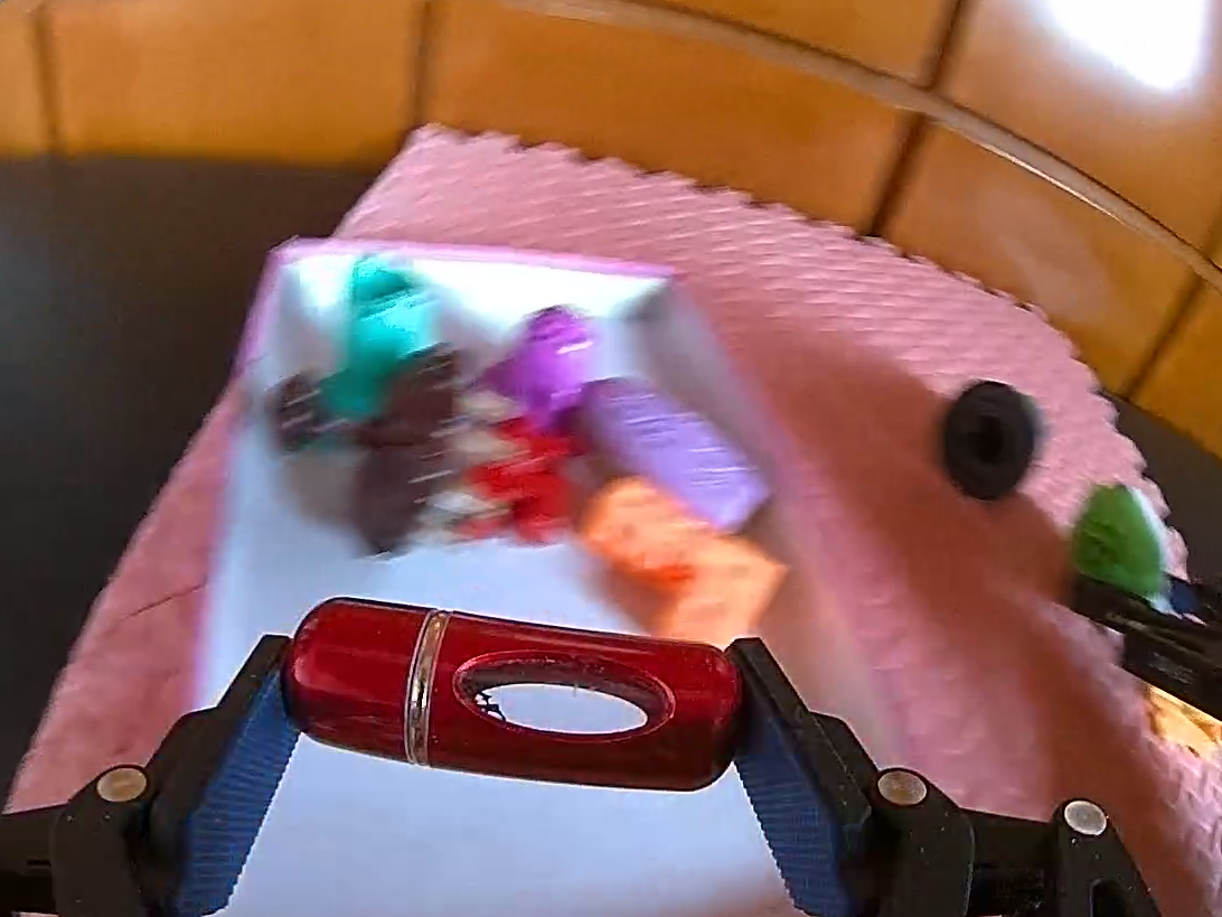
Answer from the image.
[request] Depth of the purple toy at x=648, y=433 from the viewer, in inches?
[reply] 9.1 inches or so.
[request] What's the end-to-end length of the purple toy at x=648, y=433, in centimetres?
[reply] I'd say 7.4 centimetres.
